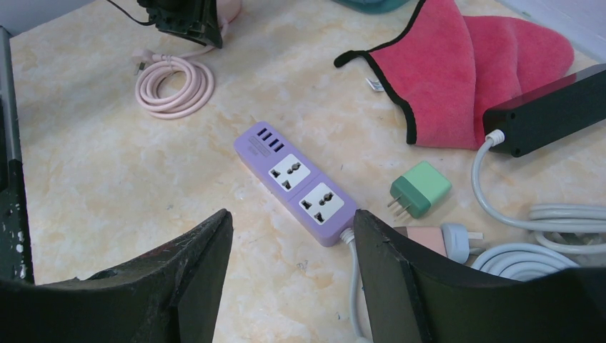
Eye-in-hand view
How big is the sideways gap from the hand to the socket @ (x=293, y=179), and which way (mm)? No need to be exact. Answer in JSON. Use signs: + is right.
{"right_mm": -6}
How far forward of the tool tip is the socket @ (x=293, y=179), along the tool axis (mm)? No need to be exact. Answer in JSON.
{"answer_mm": 124}
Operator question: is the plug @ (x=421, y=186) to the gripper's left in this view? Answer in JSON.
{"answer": false}
